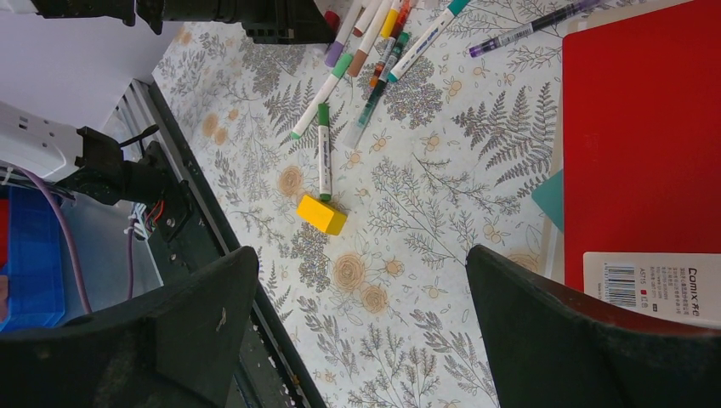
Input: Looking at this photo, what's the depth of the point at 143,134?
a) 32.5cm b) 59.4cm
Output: b
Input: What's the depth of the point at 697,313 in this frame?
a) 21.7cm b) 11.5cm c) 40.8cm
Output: a
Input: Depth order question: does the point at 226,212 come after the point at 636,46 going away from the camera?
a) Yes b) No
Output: a
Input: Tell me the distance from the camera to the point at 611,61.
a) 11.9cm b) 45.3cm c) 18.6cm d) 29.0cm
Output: d
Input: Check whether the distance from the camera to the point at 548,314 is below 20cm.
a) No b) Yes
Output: b
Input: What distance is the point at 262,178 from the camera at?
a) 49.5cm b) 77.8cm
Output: a
